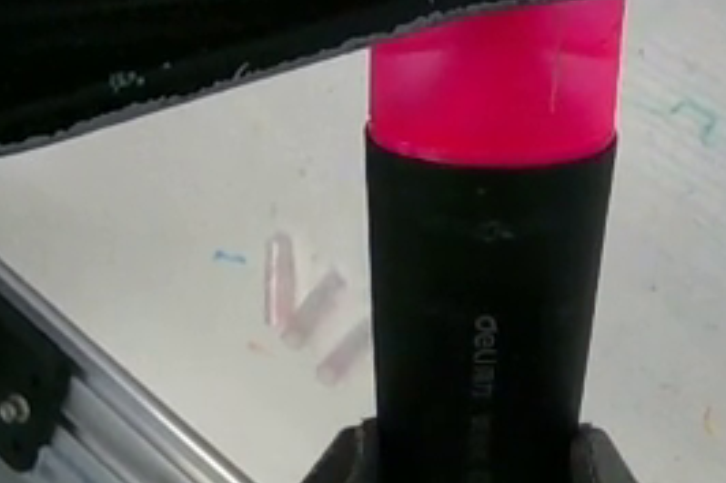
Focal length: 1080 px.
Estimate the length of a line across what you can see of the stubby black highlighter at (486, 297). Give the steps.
Real size ≈ 2.6 cm
Opposite edges: (371, 290), (594, 304)
Size in pixels = √((594 - 371)² + (304 - 290)²) = 223 px
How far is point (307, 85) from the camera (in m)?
0.38
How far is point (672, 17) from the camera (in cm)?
31.0
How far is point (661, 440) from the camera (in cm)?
34.2
